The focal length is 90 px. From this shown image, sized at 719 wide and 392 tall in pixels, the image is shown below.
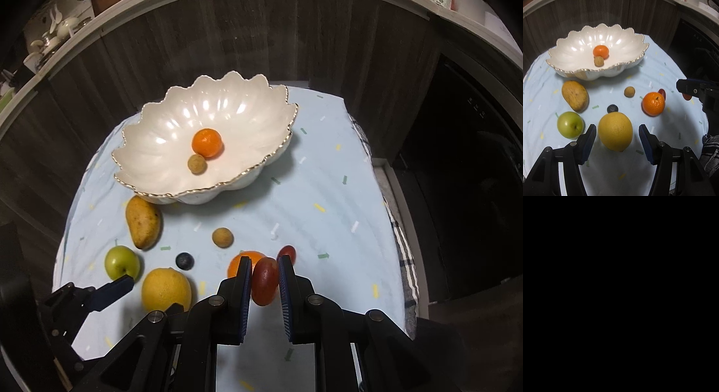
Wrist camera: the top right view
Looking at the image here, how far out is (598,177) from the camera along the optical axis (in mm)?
112

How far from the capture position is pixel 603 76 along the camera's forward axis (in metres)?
0.220

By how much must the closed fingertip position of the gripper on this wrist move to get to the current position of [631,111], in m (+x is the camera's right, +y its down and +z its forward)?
(0.026, -0.015, 0.054)

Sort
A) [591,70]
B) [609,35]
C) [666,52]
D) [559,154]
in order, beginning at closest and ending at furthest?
[559,154]
[591,70]
[609,35]
[666,52]

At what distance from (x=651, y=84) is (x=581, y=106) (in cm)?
16.6

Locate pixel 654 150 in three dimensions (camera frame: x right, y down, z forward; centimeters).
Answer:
(2.9, 4.5, 6.7)

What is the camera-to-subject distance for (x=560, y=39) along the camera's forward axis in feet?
0.704

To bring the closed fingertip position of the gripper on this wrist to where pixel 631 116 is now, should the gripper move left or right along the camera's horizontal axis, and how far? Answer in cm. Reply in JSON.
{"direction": "right", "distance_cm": 2.5}

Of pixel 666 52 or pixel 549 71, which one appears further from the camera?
pixel 666 52

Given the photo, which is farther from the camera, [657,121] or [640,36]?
[640,36]

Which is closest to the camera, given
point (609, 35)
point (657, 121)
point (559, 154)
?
point (559, 154)

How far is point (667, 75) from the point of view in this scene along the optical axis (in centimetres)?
23.8

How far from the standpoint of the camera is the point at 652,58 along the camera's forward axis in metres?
0.272

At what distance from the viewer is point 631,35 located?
259 millimetres

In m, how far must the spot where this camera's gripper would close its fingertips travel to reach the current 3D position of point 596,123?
0.054

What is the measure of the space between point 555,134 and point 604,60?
0.728ft

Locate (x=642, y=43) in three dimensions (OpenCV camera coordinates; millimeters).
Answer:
(62, -157, 226)

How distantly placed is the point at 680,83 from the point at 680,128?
0.117m

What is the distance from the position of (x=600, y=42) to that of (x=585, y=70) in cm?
22.1

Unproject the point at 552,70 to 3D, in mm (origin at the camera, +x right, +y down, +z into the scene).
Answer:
(-208, -87, 220)

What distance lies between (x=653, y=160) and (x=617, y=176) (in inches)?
4.17

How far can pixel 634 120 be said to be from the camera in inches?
6.81

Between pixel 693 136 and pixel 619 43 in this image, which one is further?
pixel 619 43

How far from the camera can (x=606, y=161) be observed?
129 mm

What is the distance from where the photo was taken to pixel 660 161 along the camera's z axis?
5.3 centimetres

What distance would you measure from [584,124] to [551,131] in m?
0.076

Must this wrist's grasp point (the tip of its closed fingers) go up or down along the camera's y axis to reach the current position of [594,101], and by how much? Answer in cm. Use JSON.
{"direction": "up", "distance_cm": 3.5}
